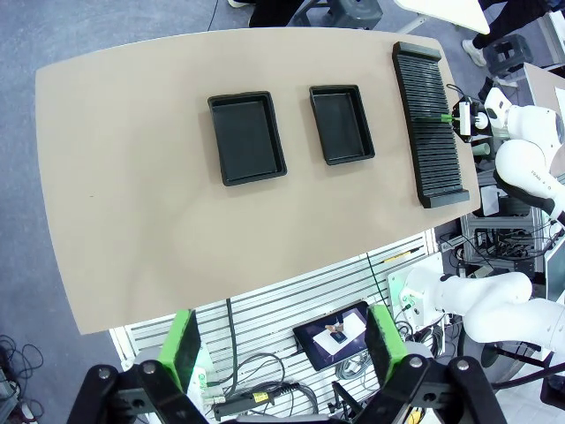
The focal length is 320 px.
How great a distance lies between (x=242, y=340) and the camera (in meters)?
0.809

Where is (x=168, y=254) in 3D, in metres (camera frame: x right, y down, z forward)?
(-0.233, 0.079, 0.616)

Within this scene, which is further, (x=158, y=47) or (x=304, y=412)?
(x=304, y=412)

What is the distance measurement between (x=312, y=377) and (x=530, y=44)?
420.5 cm

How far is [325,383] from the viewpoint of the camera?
0.893 metres

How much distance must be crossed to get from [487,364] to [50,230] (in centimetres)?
318.8

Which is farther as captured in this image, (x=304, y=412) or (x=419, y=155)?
(x=304, y=412)

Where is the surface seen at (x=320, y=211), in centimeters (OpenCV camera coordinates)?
(8.5, -1.0, 72.9)

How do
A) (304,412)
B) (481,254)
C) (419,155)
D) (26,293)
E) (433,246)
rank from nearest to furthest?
(419,155) < (304,412) < (433,246) < (26,293) < (481,254)

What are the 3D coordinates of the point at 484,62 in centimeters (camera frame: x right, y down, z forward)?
(182.0, -138.8, 222.7)

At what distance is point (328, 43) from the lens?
739 millimetres

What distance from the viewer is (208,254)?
644 millimetres

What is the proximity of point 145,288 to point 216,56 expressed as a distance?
524mm

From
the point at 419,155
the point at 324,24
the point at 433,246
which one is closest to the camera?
the point at 419,155

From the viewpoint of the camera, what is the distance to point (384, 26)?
192.0 centimetres

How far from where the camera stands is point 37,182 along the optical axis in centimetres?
119.8

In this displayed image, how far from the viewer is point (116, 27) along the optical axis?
1293mm

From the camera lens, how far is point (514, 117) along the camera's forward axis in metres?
0.560

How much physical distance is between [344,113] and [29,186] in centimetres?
144.5

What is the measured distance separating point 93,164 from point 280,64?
1.560 ft

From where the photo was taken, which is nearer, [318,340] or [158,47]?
[158,47]

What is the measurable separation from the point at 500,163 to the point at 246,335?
745 millimetres

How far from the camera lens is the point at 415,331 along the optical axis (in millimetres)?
968
